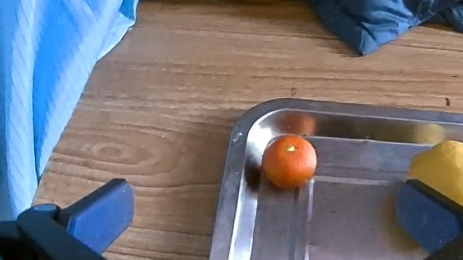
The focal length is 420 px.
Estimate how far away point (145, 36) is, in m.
0.35
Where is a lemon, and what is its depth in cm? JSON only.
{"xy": [456, 170], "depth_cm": 20.9}
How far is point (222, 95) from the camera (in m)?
0.31
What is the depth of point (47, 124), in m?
0.25
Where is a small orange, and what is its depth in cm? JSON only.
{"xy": [291, 157], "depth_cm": 24.3}
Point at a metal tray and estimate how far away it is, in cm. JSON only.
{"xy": [334, 236], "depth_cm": 23.4}
